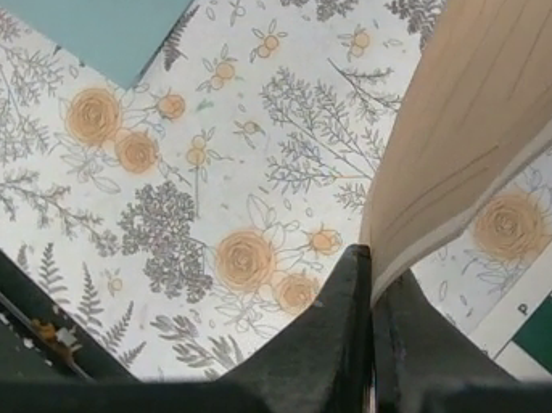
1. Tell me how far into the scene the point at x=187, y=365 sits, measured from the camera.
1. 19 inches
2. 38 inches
1.
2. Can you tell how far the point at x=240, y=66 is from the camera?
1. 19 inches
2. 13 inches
1.
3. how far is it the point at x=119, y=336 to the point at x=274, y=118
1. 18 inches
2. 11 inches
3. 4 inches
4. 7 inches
4.
